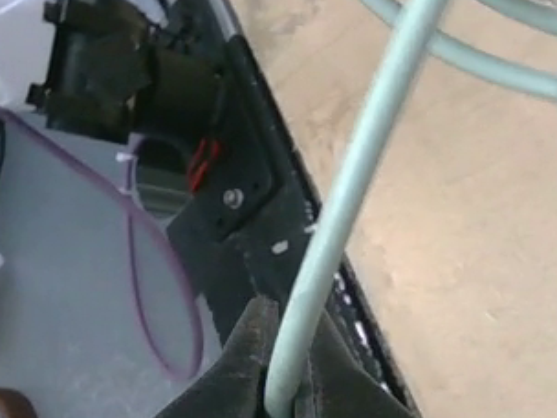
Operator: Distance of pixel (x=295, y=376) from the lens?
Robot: 10.2 centimeters.
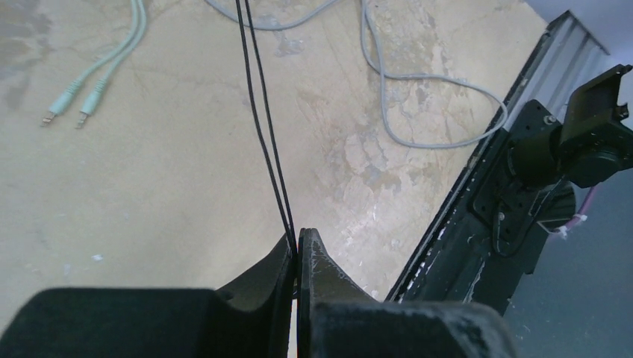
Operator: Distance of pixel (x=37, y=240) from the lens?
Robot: 24.9 centimeters.
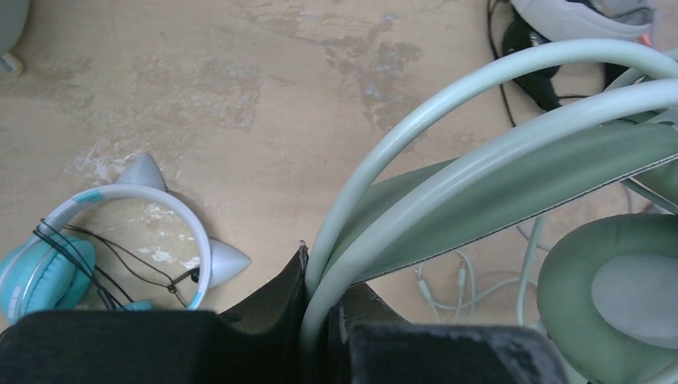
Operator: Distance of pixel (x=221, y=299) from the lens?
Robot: 39.1 centimeters.
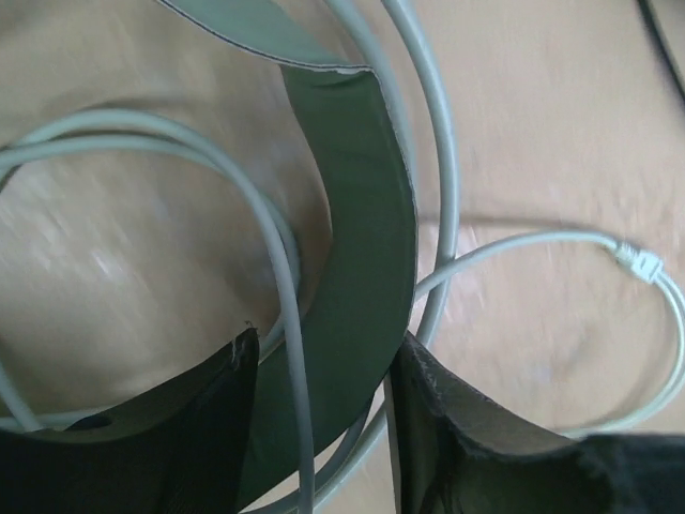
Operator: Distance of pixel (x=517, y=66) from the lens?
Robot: 16.8 centimeters.
